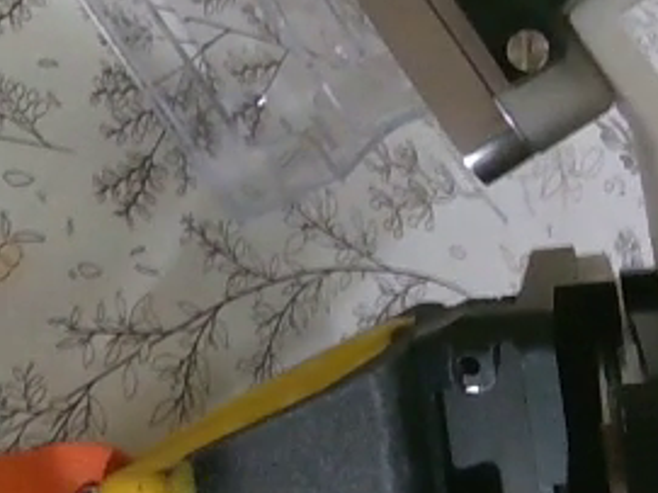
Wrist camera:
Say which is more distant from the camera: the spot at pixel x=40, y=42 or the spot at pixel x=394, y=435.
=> the spot at pixel x=40, y=42
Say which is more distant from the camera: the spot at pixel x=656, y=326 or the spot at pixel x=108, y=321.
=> the spot at pixel x=108, y=321
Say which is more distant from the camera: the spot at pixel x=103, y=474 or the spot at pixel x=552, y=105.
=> the spot at pixel x=103, y=474
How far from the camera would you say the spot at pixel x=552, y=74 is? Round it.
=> approximately 13 cm
